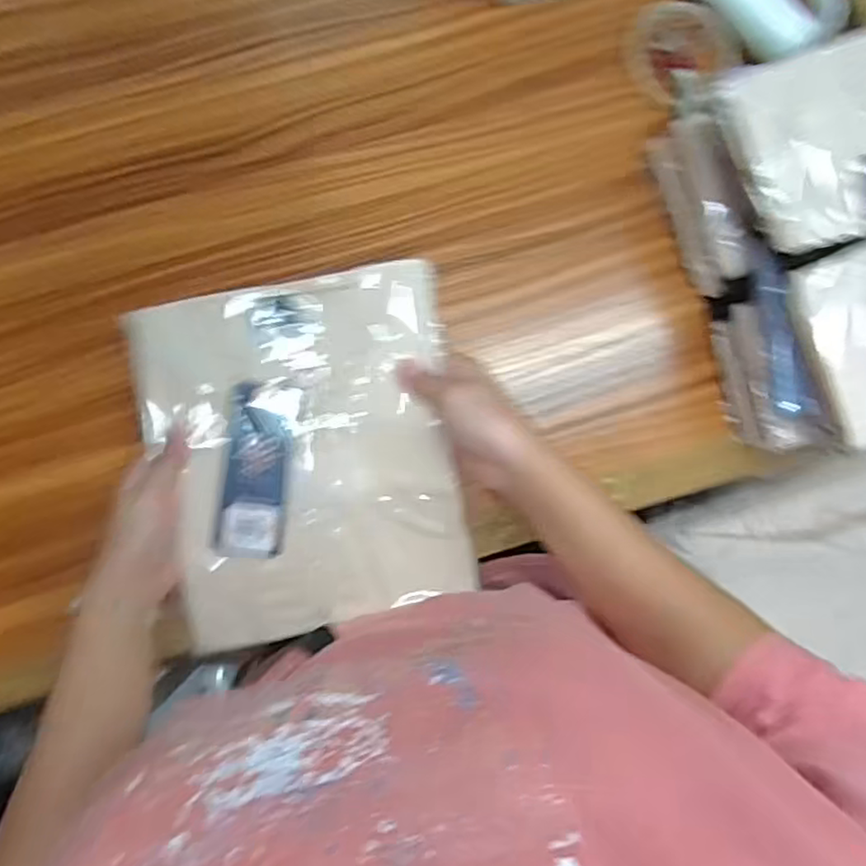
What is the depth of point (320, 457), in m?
0.451
